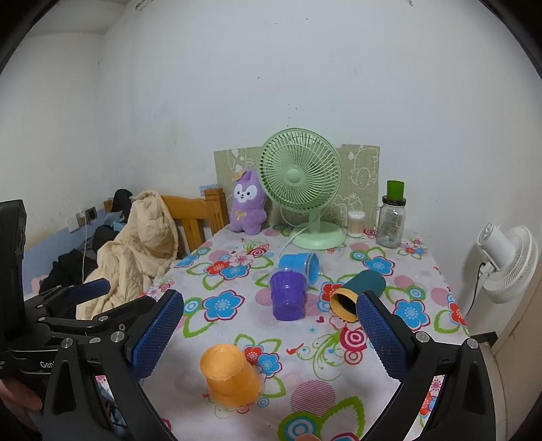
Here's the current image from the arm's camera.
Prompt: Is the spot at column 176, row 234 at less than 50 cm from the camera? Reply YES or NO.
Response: NO

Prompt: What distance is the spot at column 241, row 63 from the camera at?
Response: About 57.3 cm from the camera.

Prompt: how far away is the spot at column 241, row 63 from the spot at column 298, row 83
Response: Somewhere around 23.4 cm.

